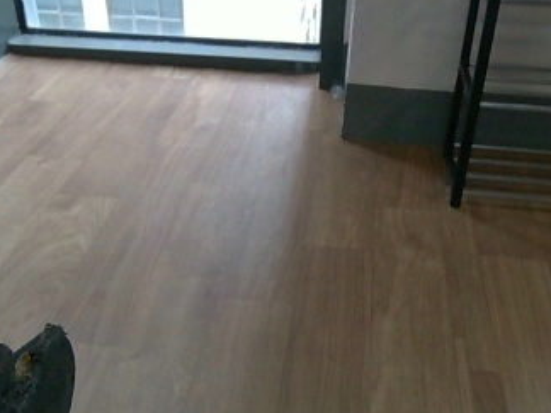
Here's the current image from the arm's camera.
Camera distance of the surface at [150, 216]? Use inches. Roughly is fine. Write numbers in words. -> forty-one inches
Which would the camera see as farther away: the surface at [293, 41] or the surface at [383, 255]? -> the surface at [293, 41]
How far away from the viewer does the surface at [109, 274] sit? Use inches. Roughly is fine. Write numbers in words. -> thirty-six inches
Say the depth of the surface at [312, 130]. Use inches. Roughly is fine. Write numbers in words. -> fifty-two inches
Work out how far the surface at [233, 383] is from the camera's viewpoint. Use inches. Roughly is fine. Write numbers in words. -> thirty inches
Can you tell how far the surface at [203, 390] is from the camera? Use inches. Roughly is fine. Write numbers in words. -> thirty inches
